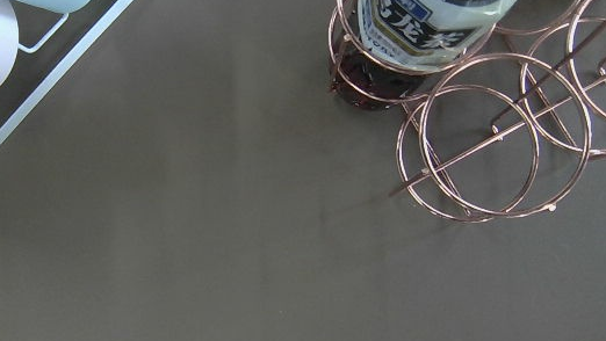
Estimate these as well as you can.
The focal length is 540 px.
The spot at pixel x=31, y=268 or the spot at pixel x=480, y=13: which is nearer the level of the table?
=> It's the spot at pixel x=31, y=268.
